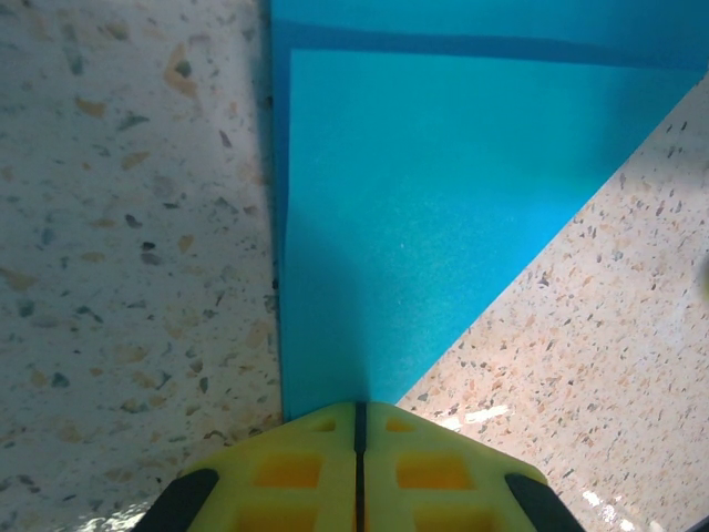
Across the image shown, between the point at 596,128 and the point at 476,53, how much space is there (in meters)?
0.038

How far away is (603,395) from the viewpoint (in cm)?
14.5

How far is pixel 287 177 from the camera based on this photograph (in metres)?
0.067

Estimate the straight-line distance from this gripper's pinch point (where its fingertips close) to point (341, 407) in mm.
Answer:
11

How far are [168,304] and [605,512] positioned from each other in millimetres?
206

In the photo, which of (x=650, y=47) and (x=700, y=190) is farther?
(x=700, y=190)

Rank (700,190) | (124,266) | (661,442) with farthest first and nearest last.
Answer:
(661,442)
(700,190)
(124,266)

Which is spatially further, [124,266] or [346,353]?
[346,353]

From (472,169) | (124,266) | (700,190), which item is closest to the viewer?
(124,266)

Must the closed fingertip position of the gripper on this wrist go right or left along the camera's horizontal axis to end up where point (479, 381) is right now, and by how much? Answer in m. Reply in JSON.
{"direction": "right", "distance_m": 0.030}

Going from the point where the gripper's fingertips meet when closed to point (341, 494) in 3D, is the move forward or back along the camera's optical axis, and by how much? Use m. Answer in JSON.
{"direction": "back", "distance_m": 0.036}

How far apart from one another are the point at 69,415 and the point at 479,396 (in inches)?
3.54

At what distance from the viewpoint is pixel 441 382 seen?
103mm

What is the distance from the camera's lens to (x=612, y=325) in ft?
0.432

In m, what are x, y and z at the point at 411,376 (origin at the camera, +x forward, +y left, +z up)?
(0.096, -0.013, -0.025)

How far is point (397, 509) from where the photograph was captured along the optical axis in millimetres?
54

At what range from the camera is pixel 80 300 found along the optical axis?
6.0 centimetres

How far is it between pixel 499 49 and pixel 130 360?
0.082 meters

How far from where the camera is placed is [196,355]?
71mm

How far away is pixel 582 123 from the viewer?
0.298 feet

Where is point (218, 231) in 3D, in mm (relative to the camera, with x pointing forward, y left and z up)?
(66, 21, 5)

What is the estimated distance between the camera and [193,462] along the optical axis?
0.257 feet

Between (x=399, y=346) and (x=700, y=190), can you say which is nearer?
(x=399, y=346)

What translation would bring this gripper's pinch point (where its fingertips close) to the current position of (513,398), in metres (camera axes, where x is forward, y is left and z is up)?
(0.027, -0.043, -0.003)

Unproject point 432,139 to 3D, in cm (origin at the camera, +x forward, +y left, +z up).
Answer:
(7.6, -1.4, 2.2)

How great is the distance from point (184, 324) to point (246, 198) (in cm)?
2.2

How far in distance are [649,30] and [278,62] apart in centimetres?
8.3
